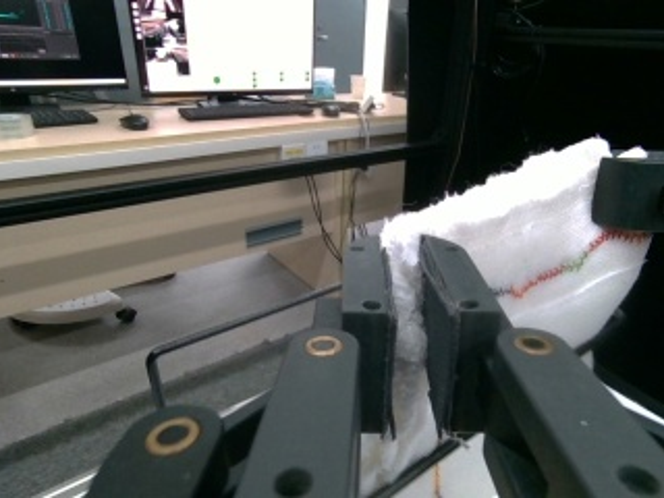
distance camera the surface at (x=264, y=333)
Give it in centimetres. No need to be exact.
about 163 centimetres
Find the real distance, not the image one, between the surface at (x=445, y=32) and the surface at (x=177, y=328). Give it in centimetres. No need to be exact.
about 131 centimetres
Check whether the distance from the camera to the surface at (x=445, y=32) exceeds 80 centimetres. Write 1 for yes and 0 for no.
1
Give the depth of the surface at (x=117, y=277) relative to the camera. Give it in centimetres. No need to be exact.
about 128 centimetres
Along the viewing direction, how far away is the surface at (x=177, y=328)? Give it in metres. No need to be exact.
about 1.63 metres
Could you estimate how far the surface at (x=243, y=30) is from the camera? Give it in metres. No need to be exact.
about 1.51 metres
